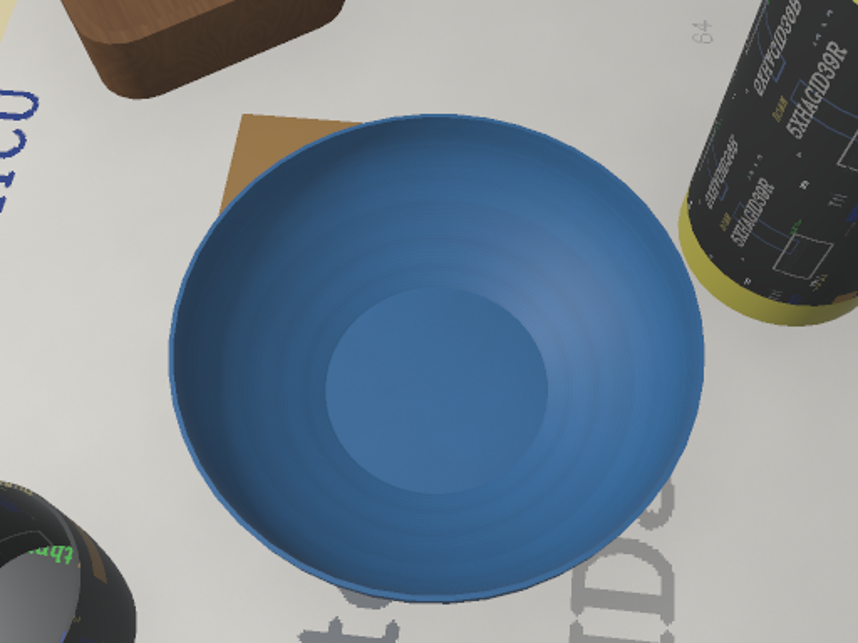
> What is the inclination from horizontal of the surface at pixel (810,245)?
roughly 90 degrees
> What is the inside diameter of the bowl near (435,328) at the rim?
roughly 145 millimeters
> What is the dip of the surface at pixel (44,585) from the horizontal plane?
roughly 0 degrees
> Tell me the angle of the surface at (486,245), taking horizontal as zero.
roughly 33 degrees
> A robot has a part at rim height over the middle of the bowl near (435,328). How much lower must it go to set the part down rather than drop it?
roughly 42 millimeters
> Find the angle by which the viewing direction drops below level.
roughly 64 degrees
